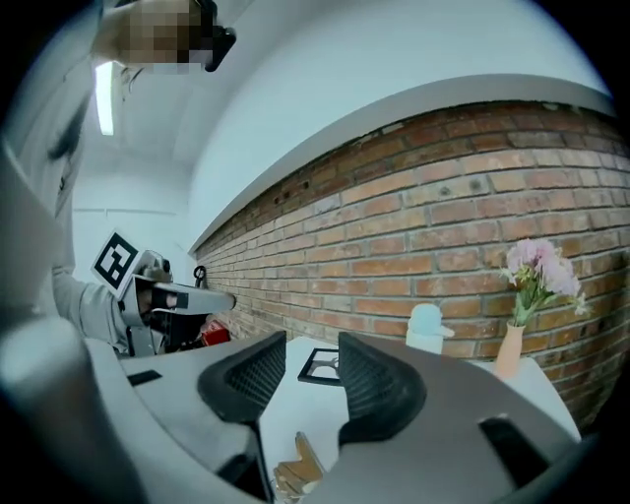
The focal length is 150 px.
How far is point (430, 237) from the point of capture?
316mm

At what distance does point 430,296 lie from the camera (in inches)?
12.33

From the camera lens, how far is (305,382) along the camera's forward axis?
30.8cm

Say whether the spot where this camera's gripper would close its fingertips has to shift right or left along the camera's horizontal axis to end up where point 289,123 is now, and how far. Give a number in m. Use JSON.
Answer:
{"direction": "left", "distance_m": 0.079}

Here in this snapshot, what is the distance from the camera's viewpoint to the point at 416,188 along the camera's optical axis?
33.0 centimetres

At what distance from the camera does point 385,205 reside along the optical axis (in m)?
0.386

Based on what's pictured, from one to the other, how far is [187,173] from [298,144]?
10.509ft

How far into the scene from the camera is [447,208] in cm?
28.6

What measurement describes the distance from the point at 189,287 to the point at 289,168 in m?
0.536

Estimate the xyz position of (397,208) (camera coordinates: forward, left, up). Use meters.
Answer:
(0.366, -0.225, 0.128)

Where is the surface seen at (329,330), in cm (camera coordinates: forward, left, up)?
(50.4, -5.3, -27.3)

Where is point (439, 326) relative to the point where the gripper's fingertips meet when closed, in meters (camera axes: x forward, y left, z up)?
(0.128, -0.263, -0.094)

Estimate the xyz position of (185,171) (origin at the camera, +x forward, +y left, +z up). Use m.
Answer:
(2.107, 2.493, 1.608)

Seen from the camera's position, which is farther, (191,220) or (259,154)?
(191,220)

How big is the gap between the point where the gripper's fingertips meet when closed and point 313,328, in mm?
503

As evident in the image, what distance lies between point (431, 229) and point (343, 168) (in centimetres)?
34.0

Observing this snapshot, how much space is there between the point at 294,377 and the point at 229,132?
142.0 cm

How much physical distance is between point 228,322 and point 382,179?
58.68 inches

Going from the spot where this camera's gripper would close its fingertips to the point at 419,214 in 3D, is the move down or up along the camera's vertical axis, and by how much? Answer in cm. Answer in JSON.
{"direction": "up", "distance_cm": 15.9}

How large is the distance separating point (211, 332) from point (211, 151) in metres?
1.730

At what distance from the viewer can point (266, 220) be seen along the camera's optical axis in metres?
0.745

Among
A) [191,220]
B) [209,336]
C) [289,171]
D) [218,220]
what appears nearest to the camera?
[289,171]

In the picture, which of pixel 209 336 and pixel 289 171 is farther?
pixel 209 336

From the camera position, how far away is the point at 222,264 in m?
1.189

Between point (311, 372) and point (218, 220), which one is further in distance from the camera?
point (218, 220)

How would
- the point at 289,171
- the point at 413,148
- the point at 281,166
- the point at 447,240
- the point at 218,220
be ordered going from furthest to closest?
the point at 218,220 → the point at 289,171 → the point at 281,166 → the point at 413,148 → the point at 447,240

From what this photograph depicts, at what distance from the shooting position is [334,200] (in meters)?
0.491
